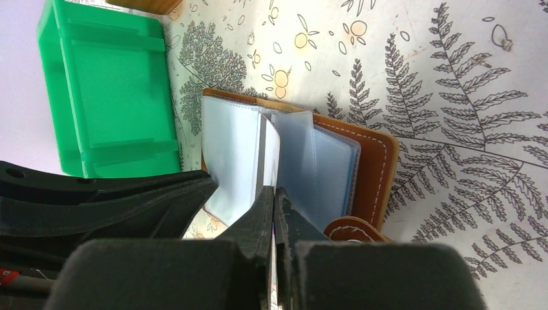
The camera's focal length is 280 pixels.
In this picture, how far from the camera is point (126, 36)? -> 0.224 m
Estimate how far from the lens point (252, 65) is. -> 0.179 m
What depth does the camera see point (397, 74) at? -> 0.118 m
Could you work out the distance between point (126, 36) and point (2, 146)? -> 0.557 m
Quick sanity check: point (218, 186) more than 0.1 m out from the camera? -> Yes
